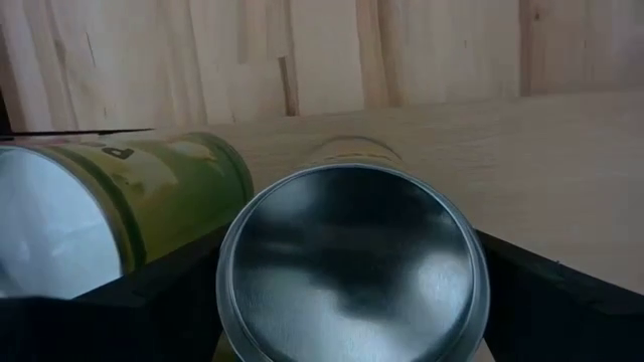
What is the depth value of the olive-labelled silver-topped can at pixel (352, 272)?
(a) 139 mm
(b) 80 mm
b
